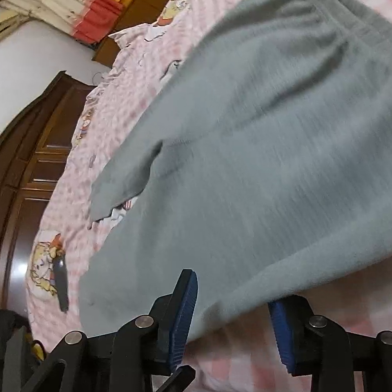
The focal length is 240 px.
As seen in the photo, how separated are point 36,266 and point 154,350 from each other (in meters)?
0.833

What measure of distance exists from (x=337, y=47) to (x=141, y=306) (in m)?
0.306

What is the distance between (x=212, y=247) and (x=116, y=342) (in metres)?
0.110

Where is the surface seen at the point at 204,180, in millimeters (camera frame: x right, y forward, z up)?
(7, 191, 12)

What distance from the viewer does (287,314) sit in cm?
8.2

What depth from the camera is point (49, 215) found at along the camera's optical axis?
0.830 meters

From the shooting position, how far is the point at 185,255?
19.2 centimetres

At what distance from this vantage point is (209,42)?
0.888 feet

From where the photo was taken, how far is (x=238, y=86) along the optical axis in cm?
19.4

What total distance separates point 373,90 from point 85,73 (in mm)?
2406

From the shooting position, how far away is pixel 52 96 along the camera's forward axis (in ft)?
4.892

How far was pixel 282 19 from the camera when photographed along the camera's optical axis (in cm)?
18.2

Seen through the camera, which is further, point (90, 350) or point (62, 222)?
point (62, 222)

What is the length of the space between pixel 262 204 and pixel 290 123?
58 millimetres

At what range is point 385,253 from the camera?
0.245ft

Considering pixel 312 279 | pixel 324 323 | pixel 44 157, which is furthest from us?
pixel 44 157

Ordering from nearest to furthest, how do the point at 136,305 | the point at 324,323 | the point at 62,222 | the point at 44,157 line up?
the point at 324,323 → the point at 136,305 → the point at 62,222 → the point at 44,157

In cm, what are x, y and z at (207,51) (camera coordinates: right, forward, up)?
(0.8, 27.1, 18.7)

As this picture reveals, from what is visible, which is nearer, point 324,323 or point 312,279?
point 324,323

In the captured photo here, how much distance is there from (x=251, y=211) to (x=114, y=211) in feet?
0.909

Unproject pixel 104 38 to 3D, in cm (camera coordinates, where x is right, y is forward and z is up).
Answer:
(-97.7, 192.6, 156.8)

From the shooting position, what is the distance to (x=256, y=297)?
10.7 cm

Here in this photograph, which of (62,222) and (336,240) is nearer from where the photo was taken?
(336,240)
